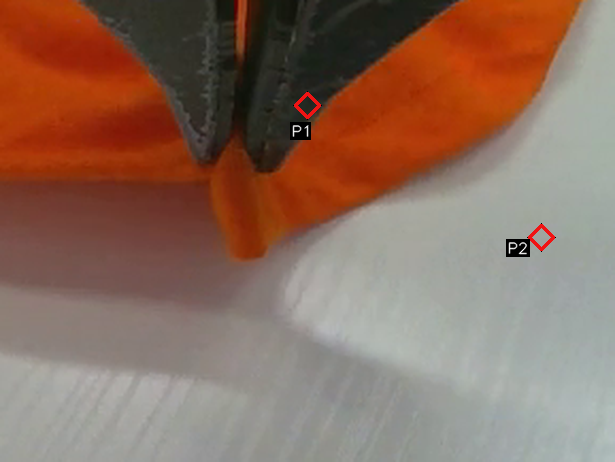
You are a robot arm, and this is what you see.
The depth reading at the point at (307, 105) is 0.11 m.
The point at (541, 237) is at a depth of 0.18 m.
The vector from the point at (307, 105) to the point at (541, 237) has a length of 0.08 m.
